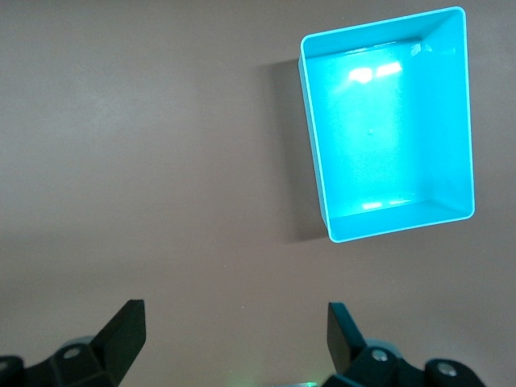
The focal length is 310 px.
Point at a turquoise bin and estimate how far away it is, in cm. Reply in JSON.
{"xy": [385, 88], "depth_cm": 56.5}
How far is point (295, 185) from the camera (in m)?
0.598
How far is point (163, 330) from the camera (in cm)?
65.3
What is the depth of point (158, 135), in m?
0.574
